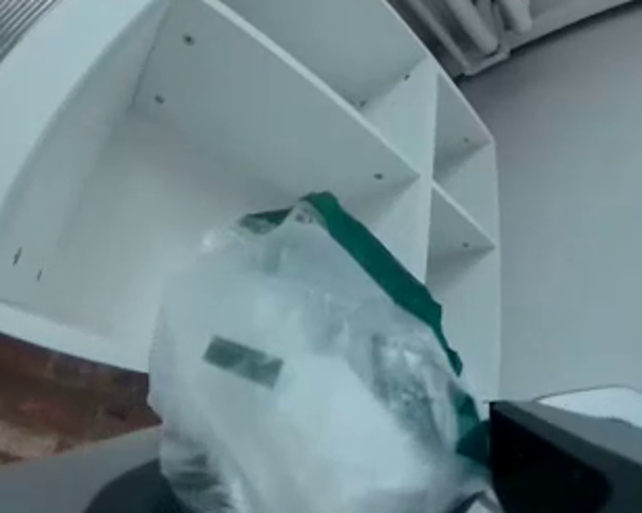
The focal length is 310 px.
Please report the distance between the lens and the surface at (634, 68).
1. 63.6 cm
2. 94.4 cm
1

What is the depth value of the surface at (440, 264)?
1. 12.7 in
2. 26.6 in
2

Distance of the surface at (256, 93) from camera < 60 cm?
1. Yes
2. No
1

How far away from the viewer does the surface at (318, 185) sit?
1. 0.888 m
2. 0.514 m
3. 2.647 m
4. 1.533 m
2

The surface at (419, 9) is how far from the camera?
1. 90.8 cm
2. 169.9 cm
1

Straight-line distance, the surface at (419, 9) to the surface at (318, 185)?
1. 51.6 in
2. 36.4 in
2

